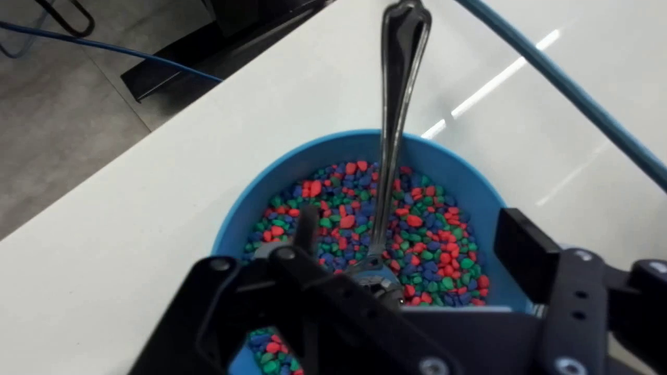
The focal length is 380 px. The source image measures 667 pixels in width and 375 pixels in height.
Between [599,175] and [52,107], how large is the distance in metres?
1.219

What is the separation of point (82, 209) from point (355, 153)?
17.6 centimetres

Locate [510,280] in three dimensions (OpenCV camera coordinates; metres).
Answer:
(0.100, 0.052, 0.219)

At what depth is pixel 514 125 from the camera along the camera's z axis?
28.4 cm

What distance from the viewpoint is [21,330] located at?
236mm

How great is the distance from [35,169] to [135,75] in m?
0.390

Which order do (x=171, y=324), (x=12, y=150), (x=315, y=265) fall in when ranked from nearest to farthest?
(x=171, y=324) → (x=315, y=265) → (x=12, y=150)

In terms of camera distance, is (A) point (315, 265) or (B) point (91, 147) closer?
(A) point (315, 265)

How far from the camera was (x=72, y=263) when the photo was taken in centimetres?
24.0

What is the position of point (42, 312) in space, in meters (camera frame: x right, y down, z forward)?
(-0.182, 0.077, 0.238)

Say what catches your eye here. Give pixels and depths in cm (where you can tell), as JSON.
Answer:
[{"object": "blue-grey cable", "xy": [570, 85]}, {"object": "spoon", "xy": [391, 140], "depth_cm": 18.6}]

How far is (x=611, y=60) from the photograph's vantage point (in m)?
0.297

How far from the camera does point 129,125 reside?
1.045 m

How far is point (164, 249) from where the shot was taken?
24.8cm

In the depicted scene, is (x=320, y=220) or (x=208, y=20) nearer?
(x=320, y=220)

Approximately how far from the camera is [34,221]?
0.238 m

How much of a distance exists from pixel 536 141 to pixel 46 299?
350 mm

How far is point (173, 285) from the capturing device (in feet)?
0.816
